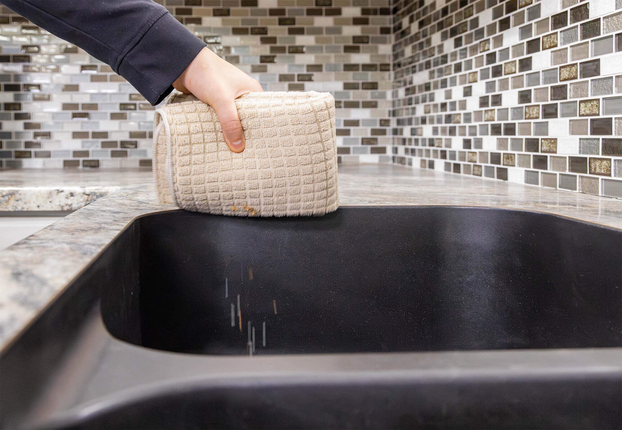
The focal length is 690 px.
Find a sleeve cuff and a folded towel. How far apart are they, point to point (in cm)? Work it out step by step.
Sleeve cuff: pixel (160, 58), depth ≈ 79.9 cm
Folded towel: pixel (256, 170), depth ≈ 79.2 cm
Difference across the image ≈ 17.3 cm
Depth difference = 79.9 − 79.2 = 0.7 cm
Straight-line distance = √(difference across the image² + depth difference²) = √(17.3² + 0.7²) = 17.3 cm
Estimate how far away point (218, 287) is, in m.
0.820
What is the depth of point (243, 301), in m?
0.824
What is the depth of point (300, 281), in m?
0.833
